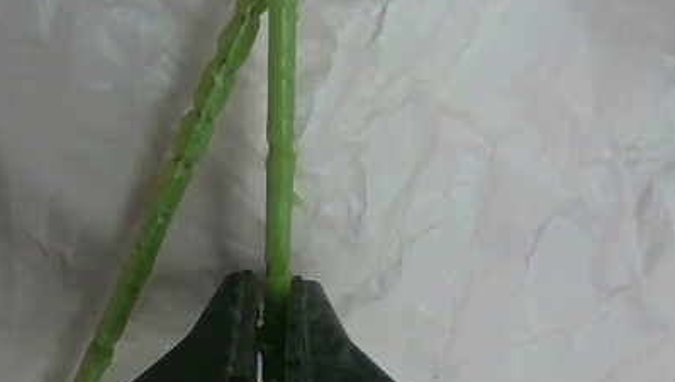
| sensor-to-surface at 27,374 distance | 5.4 inches |
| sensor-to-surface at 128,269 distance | 5.4 inches |
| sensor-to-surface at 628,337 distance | 7.3 inches |
